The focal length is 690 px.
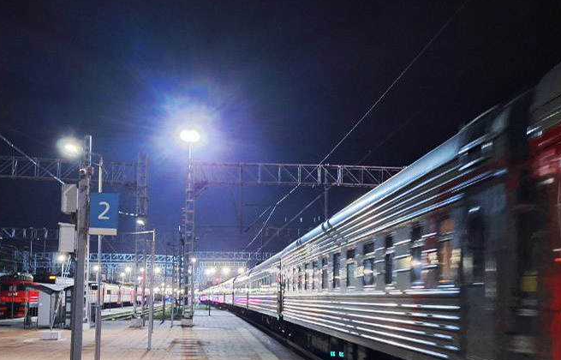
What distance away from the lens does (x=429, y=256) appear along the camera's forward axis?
25.2ft

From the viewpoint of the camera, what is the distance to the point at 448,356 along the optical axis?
6.72m

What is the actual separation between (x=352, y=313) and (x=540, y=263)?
6.35m

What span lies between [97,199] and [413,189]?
4.57 metres

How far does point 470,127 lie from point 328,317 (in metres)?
7.14

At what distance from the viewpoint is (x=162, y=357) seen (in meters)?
16.3

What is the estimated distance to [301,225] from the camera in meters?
46.3

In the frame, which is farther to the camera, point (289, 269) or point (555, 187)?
point (289, 269)

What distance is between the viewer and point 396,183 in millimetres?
9520

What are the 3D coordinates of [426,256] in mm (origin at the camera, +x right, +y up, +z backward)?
(1649, -876, -7783)

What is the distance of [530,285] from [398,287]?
11.6ft

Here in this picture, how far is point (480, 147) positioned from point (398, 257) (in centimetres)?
270

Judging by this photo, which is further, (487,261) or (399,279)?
(399,279)

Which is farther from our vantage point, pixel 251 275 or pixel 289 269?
pixel 251 275

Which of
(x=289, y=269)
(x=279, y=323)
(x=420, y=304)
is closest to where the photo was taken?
(x=420, y=304)

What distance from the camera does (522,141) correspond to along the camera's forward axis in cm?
567

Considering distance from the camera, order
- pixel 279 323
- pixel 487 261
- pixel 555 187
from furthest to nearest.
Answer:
pixel 279 323 > pixel 487 261 > pixel 555 187

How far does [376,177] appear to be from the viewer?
1133 inches

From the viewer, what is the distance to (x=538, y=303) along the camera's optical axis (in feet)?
16.6

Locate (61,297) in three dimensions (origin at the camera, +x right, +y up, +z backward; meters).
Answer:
(-8.12, -4.37, -24.95)

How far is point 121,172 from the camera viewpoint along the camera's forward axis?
101ft

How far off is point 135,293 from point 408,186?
33.0 m

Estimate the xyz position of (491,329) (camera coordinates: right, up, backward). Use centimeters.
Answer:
(179, -127, -580)
